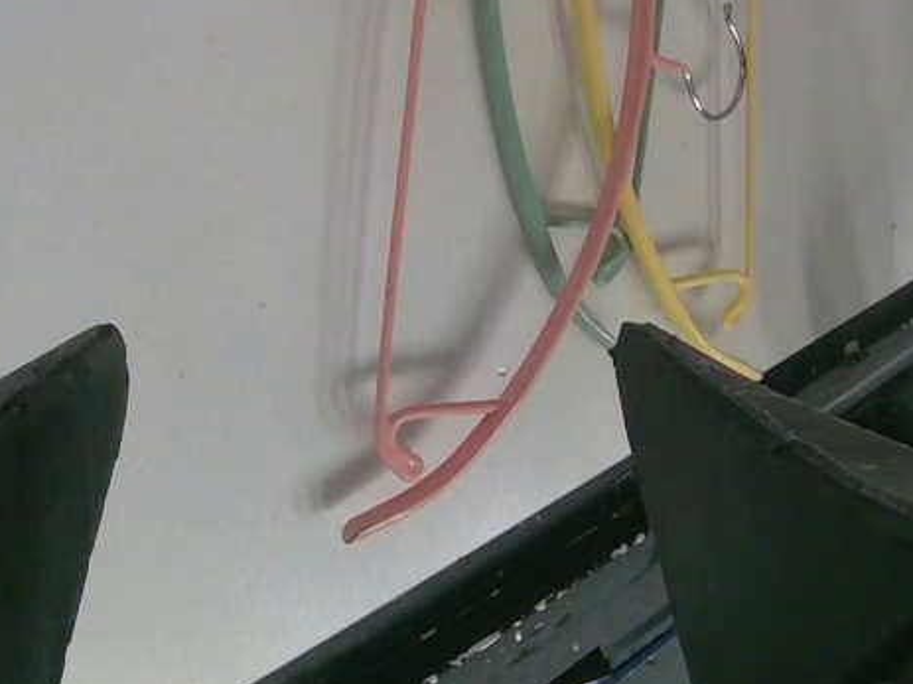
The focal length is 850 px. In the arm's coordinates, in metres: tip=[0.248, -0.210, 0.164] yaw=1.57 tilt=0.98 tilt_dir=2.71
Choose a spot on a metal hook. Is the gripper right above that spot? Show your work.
Metal hook: pixel (716, 117)
Where the gripper would land: (127, 282)
Error right in the picture ~ 0.292 m
Error up in the picture ~ 0.072 m
Picture right, in the arm's axes = (cos(yaw), sin(yaw)) = (cos(1.57), sin(1.57)) = (0.001, 1.000)
Picture up, in the arm's axes = (-sin(yaw), cos(yaw)) = (-1.000, 0.001)
Move = error right * picture right + error up * picture up = 0.292 * (0.001, 1.000) + 0.072 * (-1.000, 0.001) = (-0.072, 0.292) m
Target = tip + move = (0.248, -0.210) + (-0.072, 0.292) = (0.176, 0.082) m
Distance to move = sqrt((-0.072)**2 + 0.292**2) = 0.301 m
Lined up (within 0.02 m)? 0.301 >= 0.02, so no
